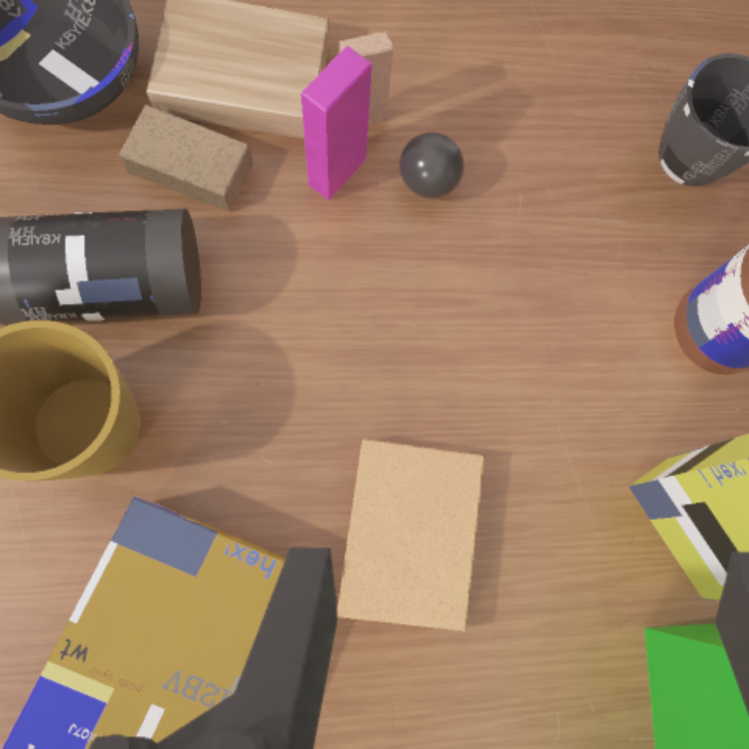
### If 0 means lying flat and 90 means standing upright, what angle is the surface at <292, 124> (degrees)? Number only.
89

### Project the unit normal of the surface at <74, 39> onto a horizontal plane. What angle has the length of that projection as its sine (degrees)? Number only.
0

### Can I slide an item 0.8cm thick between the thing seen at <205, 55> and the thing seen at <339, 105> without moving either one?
yep

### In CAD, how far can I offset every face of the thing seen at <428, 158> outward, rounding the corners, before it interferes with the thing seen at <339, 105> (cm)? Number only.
1.8

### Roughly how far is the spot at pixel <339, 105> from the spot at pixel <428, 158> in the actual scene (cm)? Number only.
6.3

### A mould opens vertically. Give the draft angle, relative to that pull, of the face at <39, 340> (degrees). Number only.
6

